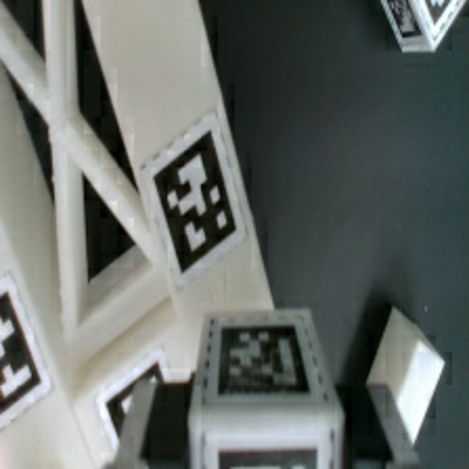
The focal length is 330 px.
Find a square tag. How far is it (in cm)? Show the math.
Pixel: (193, 202)
Edges: (151, 212), (234, 190)
Span in the image = √((234 − 151)² + (212 − 190)²) = 86 px
Real span ≈ 2.6 cm
Distance from the camera = focal length × real span ÷ span in the image = 330 × 2.6 ÷ 86 = 10.0 cm
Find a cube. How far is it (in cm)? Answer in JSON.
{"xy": [407, 363], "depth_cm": 20.0}
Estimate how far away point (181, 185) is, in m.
0.102
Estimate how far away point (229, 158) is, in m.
0.102
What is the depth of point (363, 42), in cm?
19.7
